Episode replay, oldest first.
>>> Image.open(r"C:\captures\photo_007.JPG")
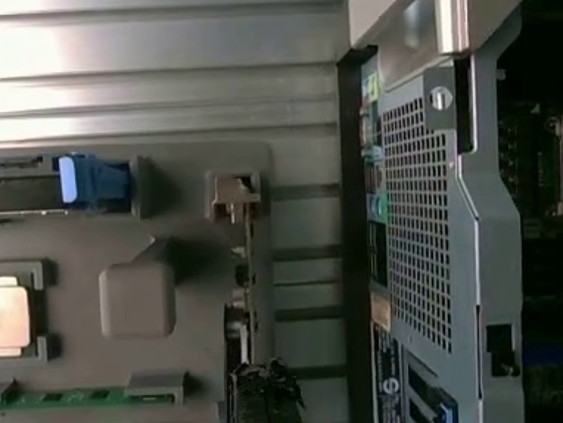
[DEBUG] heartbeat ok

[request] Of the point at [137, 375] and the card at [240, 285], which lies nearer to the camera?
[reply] card at [240, 285]
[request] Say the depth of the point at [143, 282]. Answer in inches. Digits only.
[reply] 9.0
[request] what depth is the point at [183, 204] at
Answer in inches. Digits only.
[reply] 14.5
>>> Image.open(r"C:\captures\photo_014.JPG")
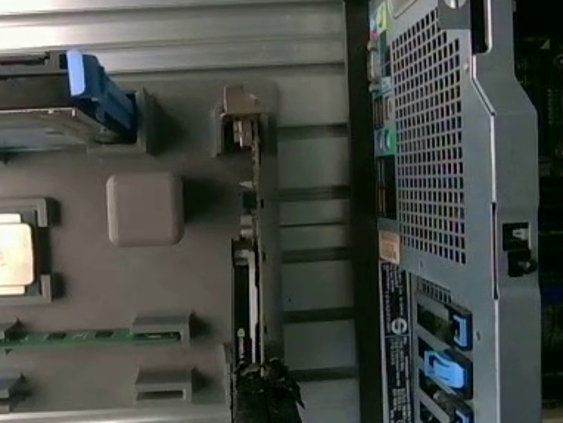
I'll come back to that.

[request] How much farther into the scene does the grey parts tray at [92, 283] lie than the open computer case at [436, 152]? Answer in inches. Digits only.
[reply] 3.5
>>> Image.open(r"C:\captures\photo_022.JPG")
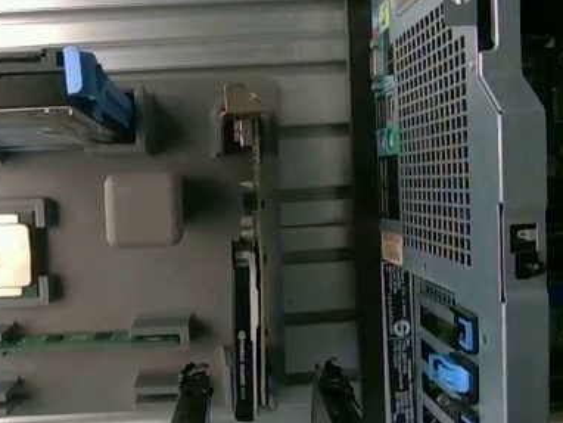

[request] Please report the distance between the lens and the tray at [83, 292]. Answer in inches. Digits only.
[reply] 13.9
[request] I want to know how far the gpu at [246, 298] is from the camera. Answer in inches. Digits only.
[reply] 11.4
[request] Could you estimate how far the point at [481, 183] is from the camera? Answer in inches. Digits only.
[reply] 8.9
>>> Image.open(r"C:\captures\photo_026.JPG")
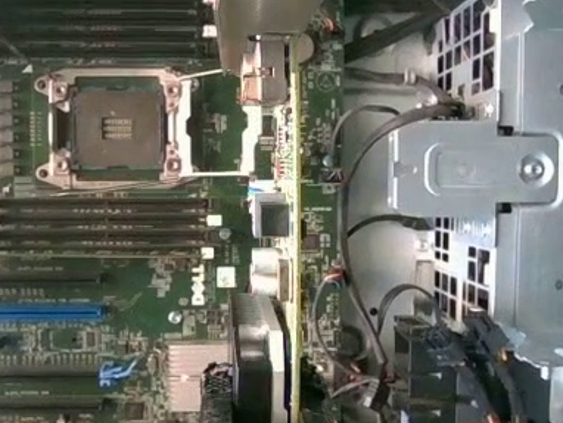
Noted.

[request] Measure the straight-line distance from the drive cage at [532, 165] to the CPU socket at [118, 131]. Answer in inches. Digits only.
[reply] 9.3
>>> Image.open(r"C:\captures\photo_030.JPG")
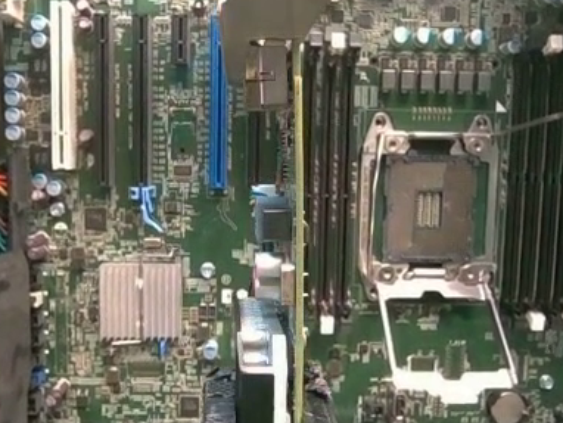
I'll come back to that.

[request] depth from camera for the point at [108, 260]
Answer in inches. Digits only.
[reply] 12.3
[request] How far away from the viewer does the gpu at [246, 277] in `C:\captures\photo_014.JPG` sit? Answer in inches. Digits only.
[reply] 11.6
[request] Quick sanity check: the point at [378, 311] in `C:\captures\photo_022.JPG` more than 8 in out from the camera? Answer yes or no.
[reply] Yes.
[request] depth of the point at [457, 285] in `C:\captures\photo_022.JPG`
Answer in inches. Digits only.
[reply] 9.9
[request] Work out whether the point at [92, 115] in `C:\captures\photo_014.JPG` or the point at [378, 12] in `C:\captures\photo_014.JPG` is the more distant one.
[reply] point at [378, 12] in `C:\captures\photo_014.JPG`
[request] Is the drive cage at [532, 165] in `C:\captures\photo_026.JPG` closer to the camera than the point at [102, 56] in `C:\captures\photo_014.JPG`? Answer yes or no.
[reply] Yes.
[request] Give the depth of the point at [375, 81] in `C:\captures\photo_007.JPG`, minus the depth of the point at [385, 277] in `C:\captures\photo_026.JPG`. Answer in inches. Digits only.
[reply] -2.2
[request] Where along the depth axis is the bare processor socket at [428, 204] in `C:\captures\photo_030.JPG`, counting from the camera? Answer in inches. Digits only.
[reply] 12.8
